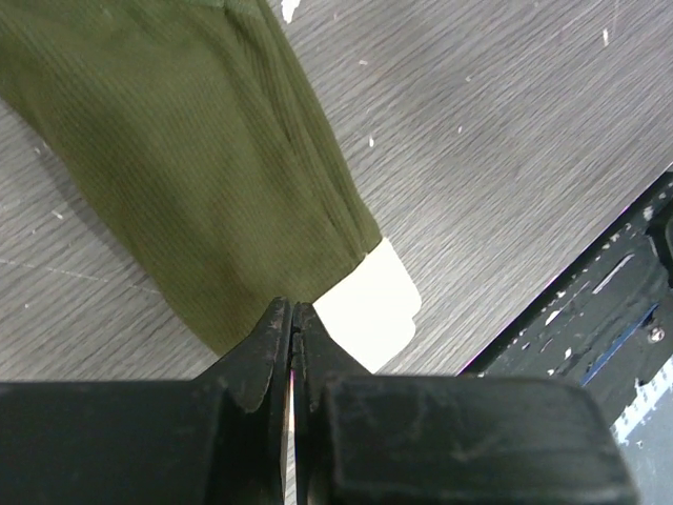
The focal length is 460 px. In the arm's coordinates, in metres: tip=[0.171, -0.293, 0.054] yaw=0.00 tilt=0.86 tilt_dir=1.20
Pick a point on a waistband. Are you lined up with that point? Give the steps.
Waistband: at (372, 310)
Spot straight below the gripper: (252, 290)
Offset right in the image ~ 0.044 m
Offset up in the image ~ -0.008 m
Image right, in the arm's axes = (cos(yaw), sin(yaw)) = (cos(0.00), sin(0.00)) = (1.000, 0.000)
Image up, in the arm's axes = (-sin(yaw), cos(yaw)) = (0.000, 1.000)
Move = offset right * image right + offset up * image up = 0.044 * (1.000, 0.000) + (-0.008) * (0.000, 1.000) = (0.044, -0.008) m
New position = tip + move = (0.171, -0.293) + (0.044, -0.008) = (0.215, -0.301) m
Distance to move = sqrt(0.044**2 + (-0.008)**2) = 0.045 m
Lined up (within 0.02 m)? 0.045 >= 0.02, so no
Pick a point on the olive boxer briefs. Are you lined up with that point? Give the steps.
Olive boxer briefs: at (200, 179)
Spot straight below the gripper: (252, 290)
Offset right in the image ~ -0.026 m
Offset up in the image ~ 0.042 m
Image right, in the arm's axes = (cos(yaw), sin(yaw)) = (cos(0.00), sin(0.00)) = (1.000, 0.000)
Image up, in the arm's axes = (-sin(yaw), cos(yaw)) = (0.000, 1.000)
Move = offset right * image right + offset up * image up = -0.026 * (1.000, 0.000) + 0.042 * (0.000, 1.000) = (-0.026, 0.042) m
New position = tip + move = (0.171, -0.293) + (-0.026, 0.042) = (0.145, -0.251) m
Distance to move = sqrt((-0.026)**2 + 0.042**2) = 0.049 m
Lined up (within 0.02 m)? 0.049 >= 0.02, so no
